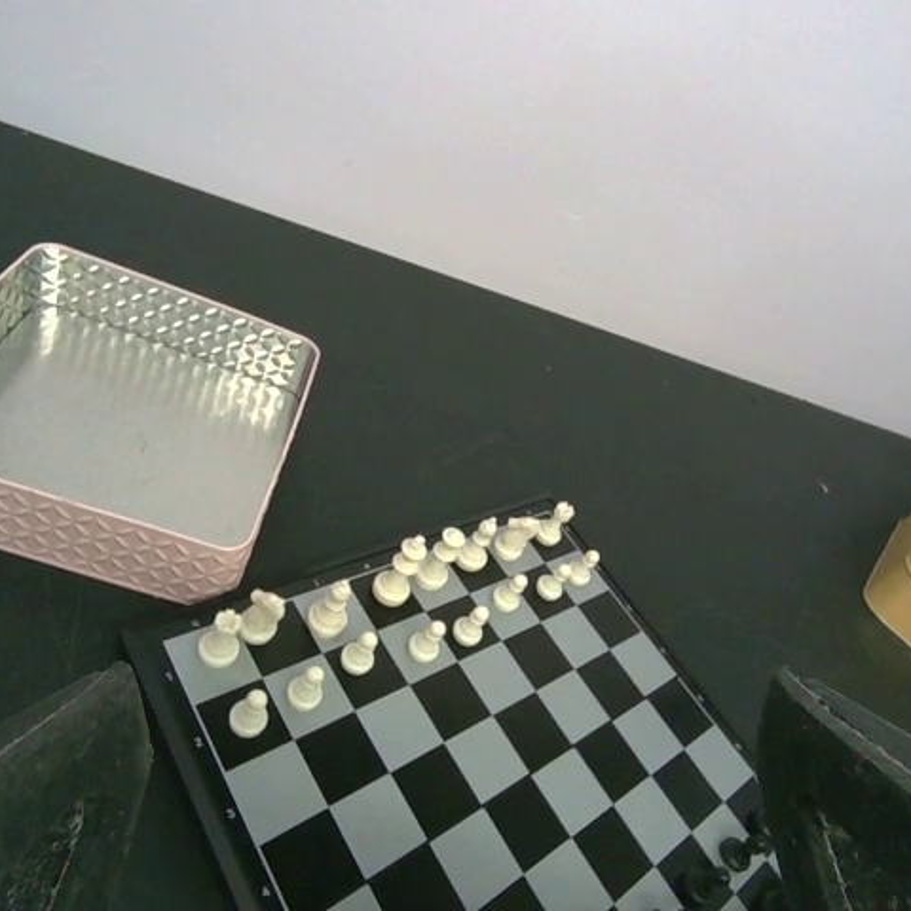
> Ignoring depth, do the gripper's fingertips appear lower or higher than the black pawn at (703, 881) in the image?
higher
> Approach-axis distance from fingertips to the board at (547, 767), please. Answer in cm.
approx. 18.7 cm
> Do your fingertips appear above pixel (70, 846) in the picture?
yes
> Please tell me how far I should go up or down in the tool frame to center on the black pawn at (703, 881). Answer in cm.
down 25.3 cm
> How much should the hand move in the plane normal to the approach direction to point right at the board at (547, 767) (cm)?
right 4.3 cm, then down 21.6 cm
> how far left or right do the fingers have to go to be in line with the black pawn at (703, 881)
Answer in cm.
right 11.5 cm
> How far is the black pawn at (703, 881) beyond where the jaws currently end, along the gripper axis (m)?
approx. 0.154 m
